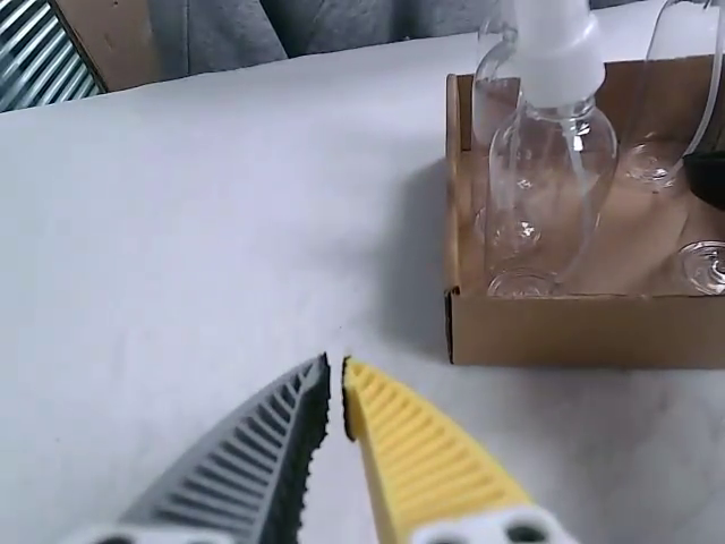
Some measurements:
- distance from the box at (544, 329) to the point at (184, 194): 214mm
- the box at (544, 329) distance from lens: 183mm
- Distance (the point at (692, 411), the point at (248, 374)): 169mm
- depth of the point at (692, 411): 183mm
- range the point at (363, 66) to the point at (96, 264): 220mm
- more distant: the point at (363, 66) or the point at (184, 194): the point at (363, 66)
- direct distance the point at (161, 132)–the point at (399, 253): 197mm
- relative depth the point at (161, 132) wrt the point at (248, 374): 126mm
